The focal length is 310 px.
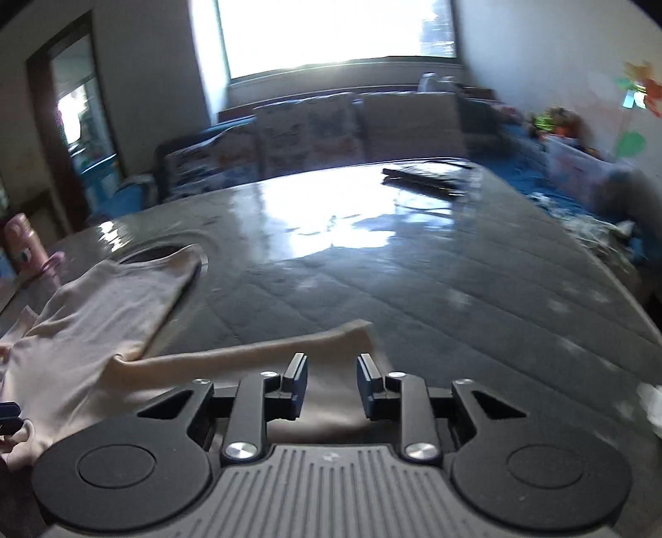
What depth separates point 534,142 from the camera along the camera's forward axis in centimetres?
129.2

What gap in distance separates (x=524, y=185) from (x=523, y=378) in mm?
1389

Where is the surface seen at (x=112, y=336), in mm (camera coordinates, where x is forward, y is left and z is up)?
(279, 246, -55)

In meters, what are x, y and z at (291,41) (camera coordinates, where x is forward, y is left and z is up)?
(2.011, 0.339, 2.107)

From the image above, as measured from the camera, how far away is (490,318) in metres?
0.237

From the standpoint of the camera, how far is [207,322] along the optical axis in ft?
0.920

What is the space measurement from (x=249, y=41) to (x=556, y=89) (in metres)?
2.387

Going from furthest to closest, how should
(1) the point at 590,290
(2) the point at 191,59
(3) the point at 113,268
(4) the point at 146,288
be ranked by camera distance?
(2) the point at 191,59 → (3) the point at 113,268 → (4) the point at 146,288 → (1) the point at 590,290

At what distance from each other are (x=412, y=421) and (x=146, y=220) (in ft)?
2.151

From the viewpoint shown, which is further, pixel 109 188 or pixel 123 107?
pixel 109 188

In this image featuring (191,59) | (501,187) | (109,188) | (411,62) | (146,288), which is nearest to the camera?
(146,288)

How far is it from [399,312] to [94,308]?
1.270 feet

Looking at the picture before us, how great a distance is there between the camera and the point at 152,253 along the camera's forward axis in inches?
16.83

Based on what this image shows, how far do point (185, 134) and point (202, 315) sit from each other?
6.663 feet

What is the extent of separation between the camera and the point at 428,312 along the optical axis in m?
0.253

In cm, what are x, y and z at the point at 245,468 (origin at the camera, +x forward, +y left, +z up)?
(4.9, 1.6, -3.4)

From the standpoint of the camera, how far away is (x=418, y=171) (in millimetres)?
492

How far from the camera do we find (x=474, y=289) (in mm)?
267

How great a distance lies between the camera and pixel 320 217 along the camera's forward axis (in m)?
0.425

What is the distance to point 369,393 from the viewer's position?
9.6cm

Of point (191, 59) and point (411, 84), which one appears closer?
point (191, 59)

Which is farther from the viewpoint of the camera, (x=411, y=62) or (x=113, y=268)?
(x=411, y=62)

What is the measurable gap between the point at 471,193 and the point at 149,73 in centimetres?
222.5
